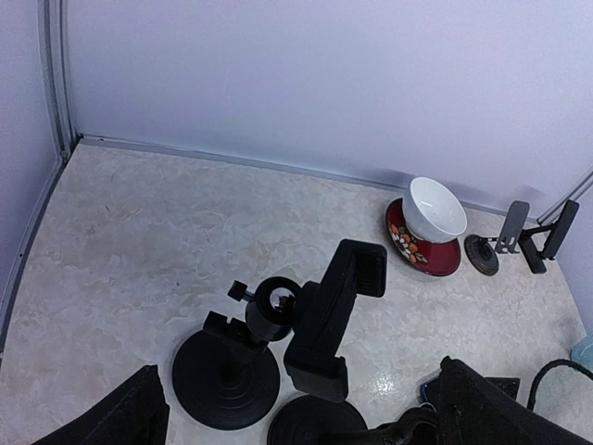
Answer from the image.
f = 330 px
**Question:** Point 86,265 is how far from the camera? [mm] Just the number.
**Answer:** 328

**Question:** Between point 439,348 and point 244,345, which is at greater depth?
**Answer:** point 439,348

**Question:** What distance separates point 154,231 from point 439,348? [mm] Just the number.
**Answer:** 422

**Question:** How far back from the lens is point 136,90? [mm] Just the number.
**Answer:** 415

**Question:** what is distance of point 154,231 to the camera
[mm] Just the number.
**Answer:** 387

**Question:** Range to point 375,370? [mm] Just the number.
**Answer:** 370

**Question:** what is distance between point 136,90 and point 86,265
[mm] Just the number.
**Answer:** 259

**Question:** Depth estimate for point 228,72, please. [mm] Just the number.
**Answer:** 416

